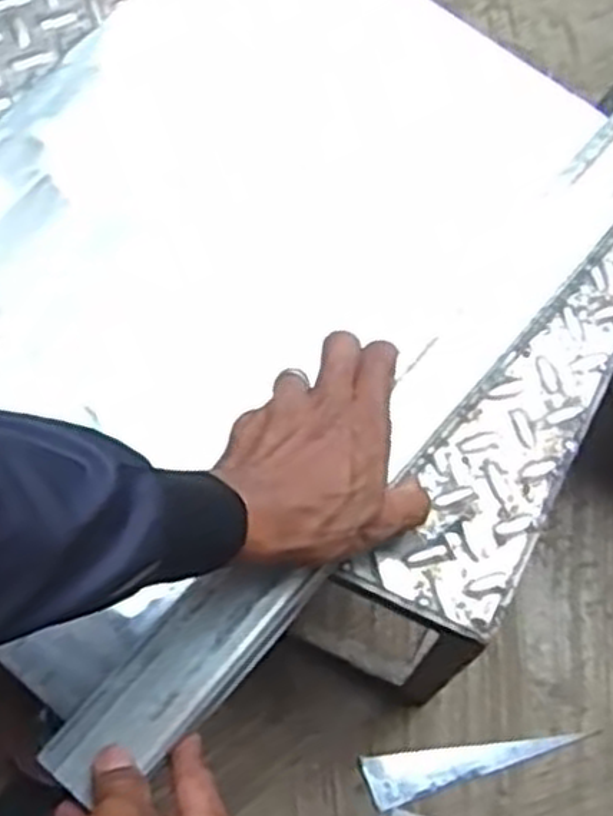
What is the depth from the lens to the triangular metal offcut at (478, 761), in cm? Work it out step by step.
Opposite edges: (359, 767), (584, 735)
True span across the view: about 18.6 cm
Span in pixels = sqrt((584 - 359)^2 + (767 - 735)^2) = 227 px
Focal length: about 990 px
Distance from the camera = focal length * true span / span in pixels = 990 * 18.6 / 227 = 81.1 cm
